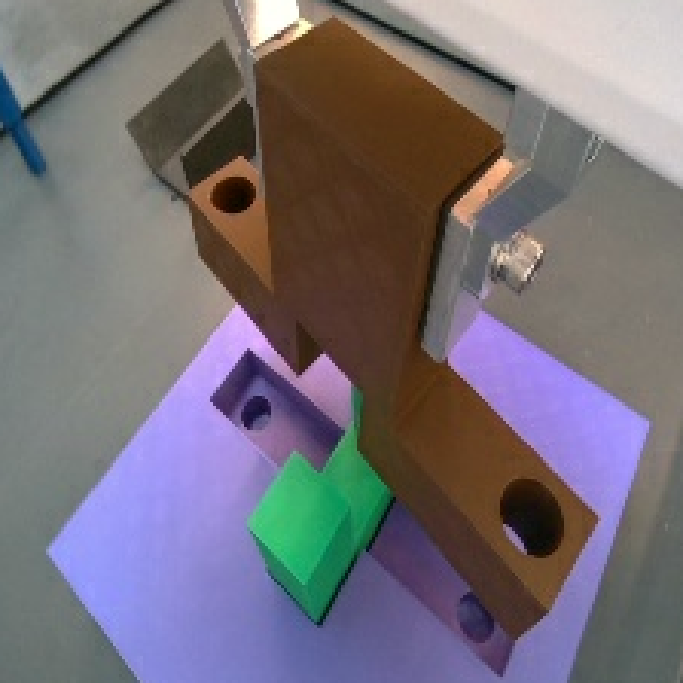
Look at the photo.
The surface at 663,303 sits 35.6 centimeters from the camera.
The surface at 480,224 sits 10.9 centimeters from the camera.
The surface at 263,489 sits 25.2 centimeters from the camera.
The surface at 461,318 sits 13.2 centimeters from the camera.
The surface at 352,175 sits 12.1 centimeters from the camera.
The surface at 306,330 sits 18.2 centimeters from the camera.
